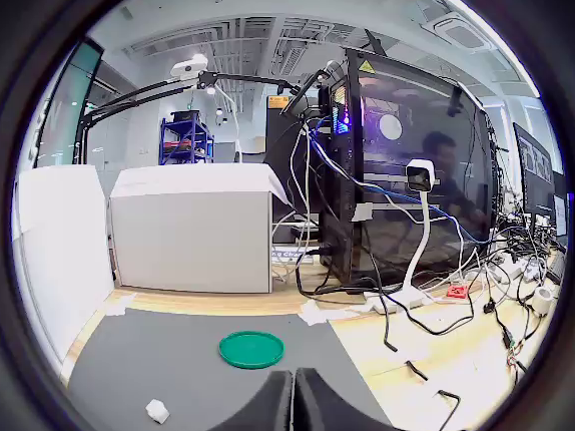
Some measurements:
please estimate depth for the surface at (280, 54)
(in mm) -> The depth of the surface at (280, 54) is 4001 millimeters.
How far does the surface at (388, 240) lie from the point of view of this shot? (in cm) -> Looking through the camera, the surface at (388, 240) is about 51.8 centimeters away.
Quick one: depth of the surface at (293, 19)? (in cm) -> The estimated depth of the surface at (293, 19) from the camera is 269.3 centimeters.
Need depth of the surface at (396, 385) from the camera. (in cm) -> Along the camera's viewing axis, the surface at (396, 385) is 23.4 centimeters out.
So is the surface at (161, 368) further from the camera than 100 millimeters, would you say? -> yes
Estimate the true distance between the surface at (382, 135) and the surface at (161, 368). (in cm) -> The direct distance between the surface at (382, 135) and the surface at (161, 368) works out to 51.9 centimeters.
